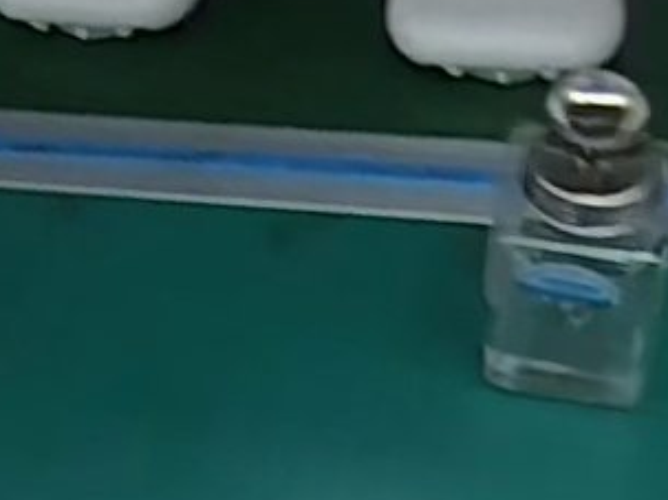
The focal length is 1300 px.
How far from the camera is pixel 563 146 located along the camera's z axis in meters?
0.373

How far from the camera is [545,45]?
528 mm

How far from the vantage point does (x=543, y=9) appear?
536 millimetres

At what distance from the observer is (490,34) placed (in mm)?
534

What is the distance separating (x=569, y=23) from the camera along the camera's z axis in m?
0.530

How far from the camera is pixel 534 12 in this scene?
0.535 m

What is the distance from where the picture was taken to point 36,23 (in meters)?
0.575
